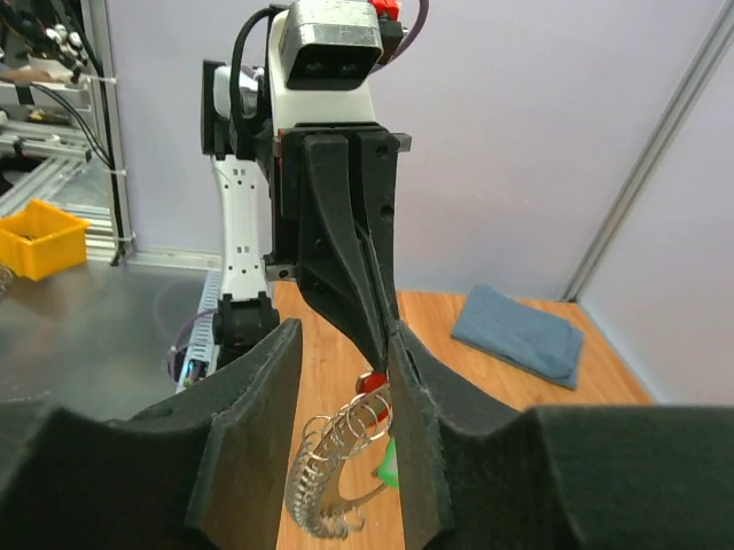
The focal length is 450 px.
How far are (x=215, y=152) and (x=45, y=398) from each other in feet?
1.321

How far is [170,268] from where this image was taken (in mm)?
872

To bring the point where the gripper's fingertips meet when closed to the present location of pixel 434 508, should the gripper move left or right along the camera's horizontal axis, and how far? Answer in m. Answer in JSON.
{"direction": "right", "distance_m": 0.016}

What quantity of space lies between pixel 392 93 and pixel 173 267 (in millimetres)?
533

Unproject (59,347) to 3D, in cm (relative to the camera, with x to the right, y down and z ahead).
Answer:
(-46.0, 11.4, 66.7)

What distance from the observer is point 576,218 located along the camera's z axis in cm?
98.7

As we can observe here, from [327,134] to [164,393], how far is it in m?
0.544

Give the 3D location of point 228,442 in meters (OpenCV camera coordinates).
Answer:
(-0.020, 0.026, 0.068)

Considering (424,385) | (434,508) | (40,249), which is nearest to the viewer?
(434,508)

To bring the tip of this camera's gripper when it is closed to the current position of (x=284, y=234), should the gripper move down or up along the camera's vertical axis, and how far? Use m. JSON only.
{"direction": "up", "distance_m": 0.042}

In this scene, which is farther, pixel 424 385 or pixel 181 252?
pixel 181 252

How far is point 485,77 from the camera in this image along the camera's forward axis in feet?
2.592

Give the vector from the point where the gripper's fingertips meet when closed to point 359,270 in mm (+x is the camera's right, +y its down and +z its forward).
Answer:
(4, -20, 81)

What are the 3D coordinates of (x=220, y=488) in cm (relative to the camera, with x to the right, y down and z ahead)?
(-2.1, 3.2, 6.4)

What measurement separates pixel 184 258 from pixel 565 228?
82.7 cm

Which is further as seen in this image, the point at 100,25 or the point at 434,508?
the point at 100,25

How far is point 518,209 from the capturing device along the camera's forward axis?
95.6 cm

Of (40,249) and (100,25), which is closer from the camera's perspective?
(100,25)

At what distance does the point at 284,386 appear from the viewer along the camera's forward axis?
115 mm

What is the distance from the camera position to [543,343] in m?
0.871

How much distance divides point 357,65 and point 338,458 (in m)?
0.195

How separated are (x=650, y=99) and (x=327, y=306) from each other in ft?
2.930

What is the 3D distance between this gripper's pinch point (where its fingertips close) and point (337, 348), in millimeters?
643

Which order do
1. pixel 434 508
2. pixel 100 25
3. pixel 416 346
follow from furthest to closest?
pixel 100 25 > pixel 416 346 > pixel 434 508

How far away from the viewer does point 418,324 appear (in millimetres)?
876

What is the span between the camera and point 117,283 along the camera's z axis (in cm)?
80.8

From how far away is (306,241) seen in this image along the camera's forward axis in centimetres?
25.5
